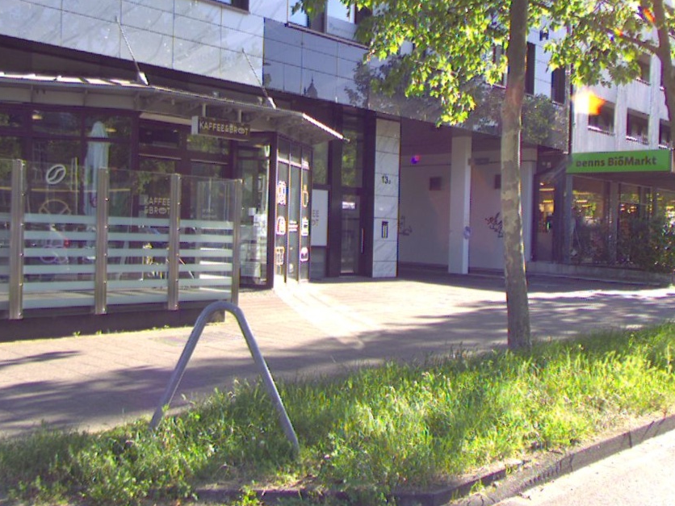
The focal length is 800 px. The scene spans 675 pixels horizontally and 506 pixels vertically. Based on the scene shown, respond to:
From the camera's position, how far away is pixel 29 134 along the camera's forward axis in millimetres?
12671

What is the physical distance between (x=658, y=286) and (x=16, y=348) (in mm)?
18998

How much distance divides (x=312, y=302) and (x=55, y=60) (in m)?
6.44

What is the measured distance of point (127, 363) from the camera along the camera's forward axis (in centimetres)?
795

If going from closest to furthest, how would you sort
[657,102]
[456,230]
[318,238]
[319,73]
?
[319,73] → [318,238] → [456,230] → [657,102]

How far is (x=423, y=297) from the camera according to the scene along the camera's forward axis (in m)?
16.4

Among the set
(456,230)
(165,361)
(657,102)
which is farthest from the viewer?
(657,102)

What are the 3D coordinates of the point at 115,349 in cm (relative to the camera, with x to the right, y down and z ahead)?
(-247, 103, 871)

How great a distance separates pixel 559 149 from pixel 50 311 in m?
22.2

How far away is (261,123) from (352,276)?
233 inches

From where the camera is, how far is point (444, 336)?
11.0 metres

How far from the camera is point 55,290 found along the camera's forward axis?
1048 cm

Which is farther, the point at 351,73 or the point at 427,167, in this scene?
the point at 427,167

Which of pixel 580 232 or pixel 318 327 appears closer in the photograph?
pixel 318 327

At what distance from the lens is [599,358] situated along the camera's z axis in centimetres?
792

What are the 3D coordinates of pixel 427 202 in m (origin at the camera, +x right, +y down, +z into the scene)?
(3.39, -1.85, 31.25)

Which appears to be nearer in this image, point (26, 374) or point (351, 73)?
point (26, 374)

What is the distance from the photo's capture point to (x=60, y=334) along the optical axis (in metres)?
9.69

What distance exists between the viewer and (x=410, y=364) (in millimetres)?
7974

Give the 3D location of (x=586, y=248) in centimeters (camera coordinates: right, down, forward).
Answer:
(821, -16, 2754)

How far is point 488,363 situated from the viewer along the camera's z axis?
7.33 metres

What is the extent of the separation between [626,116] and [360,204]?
20194 mm

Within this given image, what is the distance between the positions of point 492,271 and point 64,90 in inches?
608
